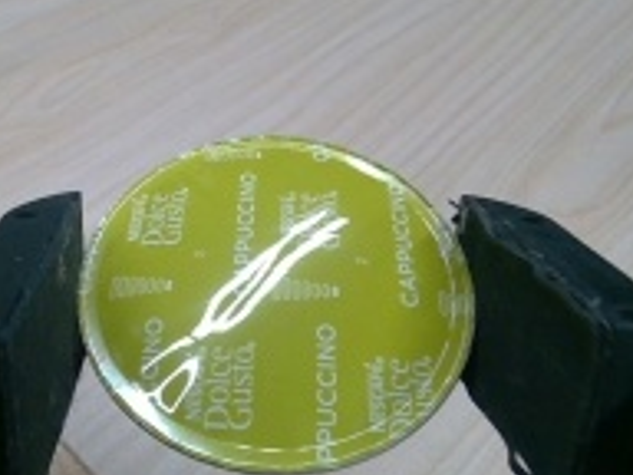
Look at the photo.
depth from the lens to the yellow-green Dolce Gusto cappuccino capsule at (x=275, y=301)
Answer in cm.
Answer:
8.3 centimeters or so.
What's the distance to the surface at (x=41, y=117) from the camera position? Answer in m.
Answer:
Its depth is about 0.279 meters.
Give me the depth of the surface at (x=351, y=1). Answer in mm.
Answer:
It's about 367 millimeters away.
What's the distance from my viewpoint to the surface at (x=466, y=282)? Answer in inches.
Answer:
Its depth is about 3.4 inches.
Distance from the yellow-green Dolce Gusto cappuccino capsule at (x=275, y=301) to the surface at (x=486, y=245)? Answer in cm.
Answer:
Best guess: 2.7 centimeters.
